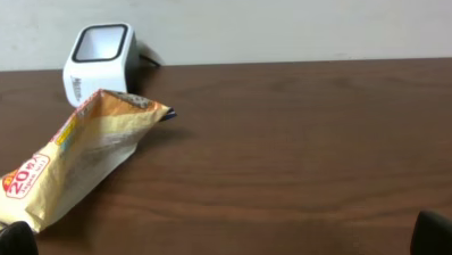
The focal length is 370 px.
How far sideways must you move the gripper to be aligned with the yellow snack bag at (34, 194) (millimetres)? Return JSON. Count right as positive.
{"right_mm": -140}
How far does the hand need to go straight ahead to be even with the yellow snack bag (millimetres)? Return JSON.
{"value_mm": 158}
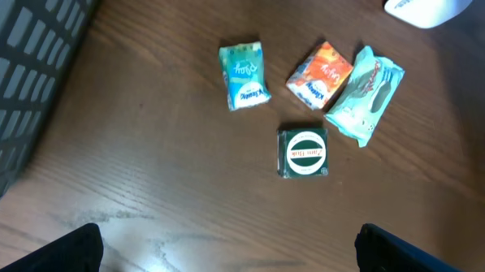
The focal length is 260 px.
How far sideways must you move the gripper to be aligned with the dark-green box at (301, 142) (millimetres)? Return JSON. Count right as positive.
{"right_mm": 96}
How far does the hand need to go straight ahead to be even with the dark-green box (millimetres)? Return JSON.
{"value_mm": 237}
